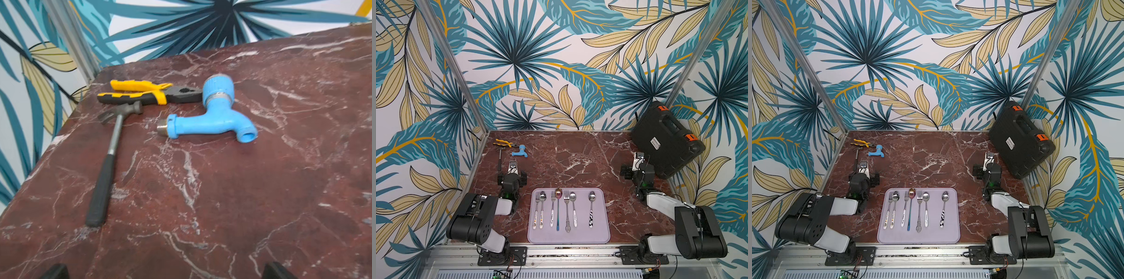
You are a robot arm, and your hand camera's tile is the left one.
the small hammer at pixel (107, 170) z distance from camera - 22.3 cm
camera-to-blue plastic tap at pixel (215, 122) distance - 23.1 cm
the spot at (152, 263) depth (from camera) - 15.9 cm
the spot at (301, 216) camera depth - 16.9 cm
camera-to-spot at (278, 9) distance - 38.0 cm
